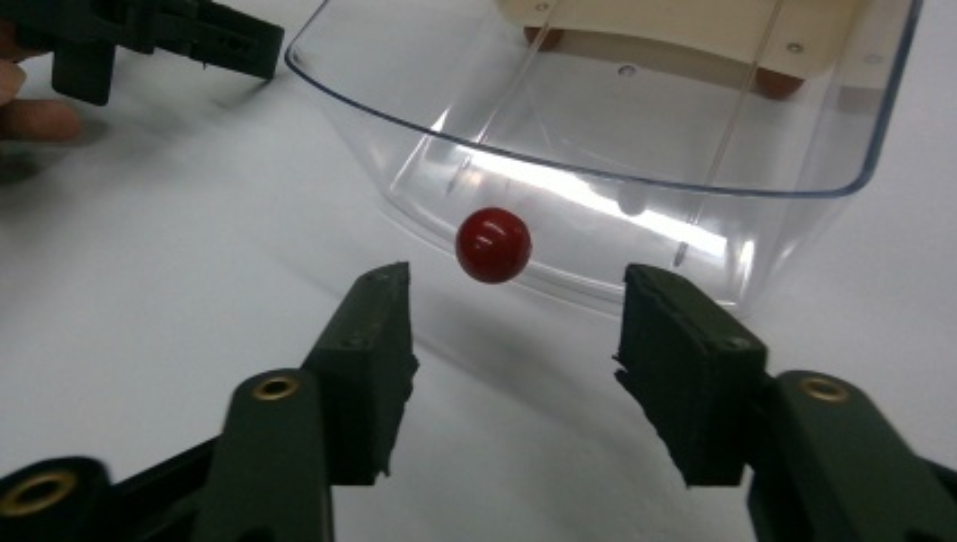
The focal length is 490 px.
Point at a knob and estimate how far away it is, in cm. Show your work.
Position in the image: (493, 245)
Endpoints: (454, 246), (531, 246)
Span in pixels = 531 − 454 = 77 px
True span ≈ 1.7 cm
Depth = focal length × true span ÷ span in pixels = 490 × 1.7 ÷ 77 = 10.8 cm
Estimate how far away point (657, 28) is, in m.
0.18
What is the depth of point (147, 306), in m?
0.16
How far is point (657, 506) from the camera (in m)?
0.10
